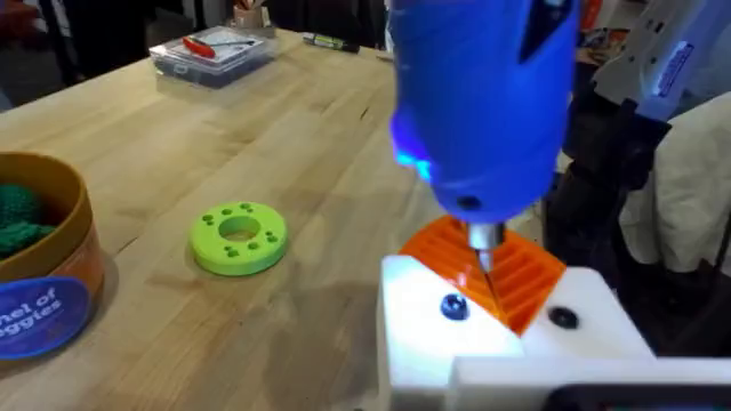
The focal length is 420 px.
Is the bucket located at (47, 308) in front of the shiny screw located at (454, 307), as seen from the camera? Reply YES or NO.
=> NO.
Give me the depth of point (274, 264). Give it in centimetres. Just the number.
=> 38.4
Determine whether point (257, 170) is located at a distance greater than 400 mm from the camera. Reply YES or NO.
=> YES.
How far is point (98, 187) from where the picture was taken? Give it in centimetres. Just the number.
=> 44.4
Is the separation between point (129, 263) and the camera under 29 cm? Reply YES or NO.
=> NO.
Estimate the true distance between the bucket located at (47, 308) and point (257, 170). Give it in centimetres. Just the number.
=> 27.4
